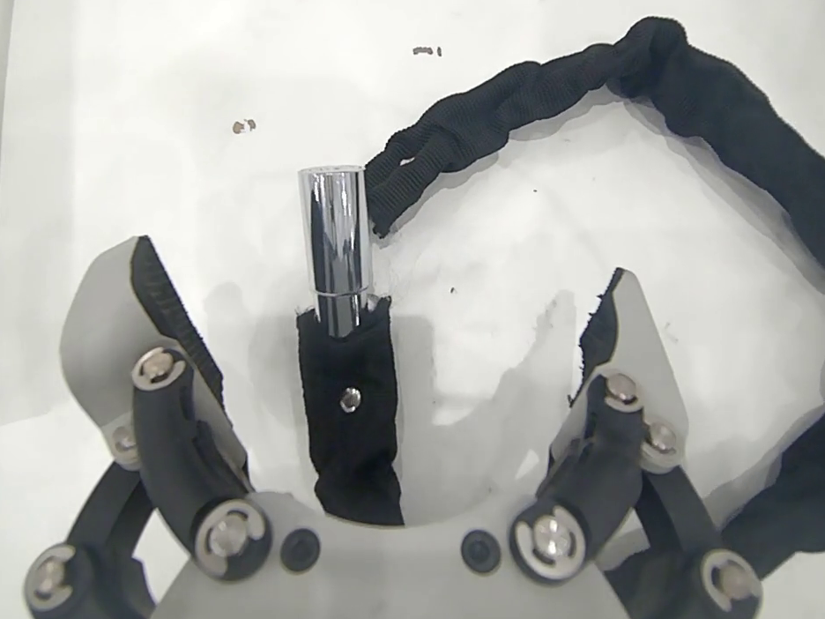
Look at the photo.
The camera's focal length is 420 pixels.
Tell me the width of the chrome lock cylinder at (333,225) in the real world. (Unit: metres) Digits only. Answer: 0.017
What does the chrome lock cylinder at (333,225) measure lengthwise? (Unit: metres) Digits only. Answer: 0.047
